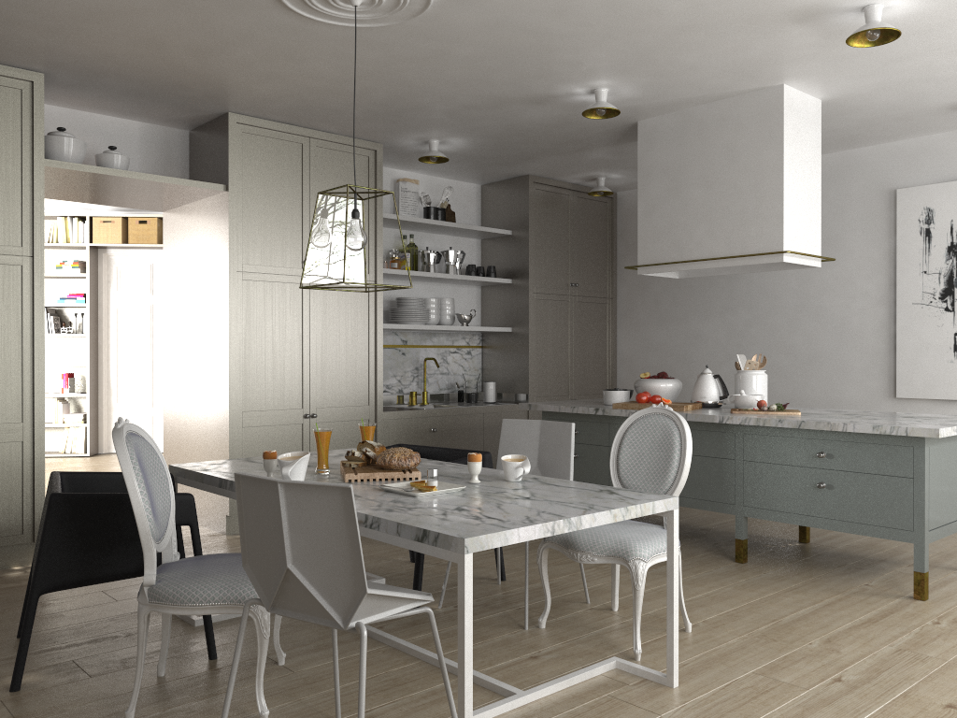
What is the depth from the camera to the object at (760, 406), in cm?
416.6
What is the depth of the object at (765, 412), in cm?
419.4
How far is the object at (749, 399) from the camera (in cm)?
441.5
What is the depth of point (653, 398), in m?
4.46
